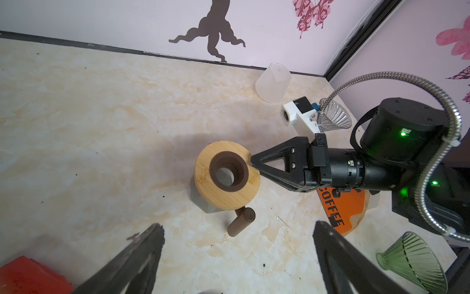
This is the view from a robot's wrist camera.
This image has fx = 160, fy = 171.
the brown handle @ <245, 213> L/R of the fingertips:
Right
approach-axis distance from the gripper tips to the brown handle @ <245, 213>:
0.103 metres
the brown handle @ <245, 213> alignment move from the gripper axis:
0.013 metres right, 0.105 metres down
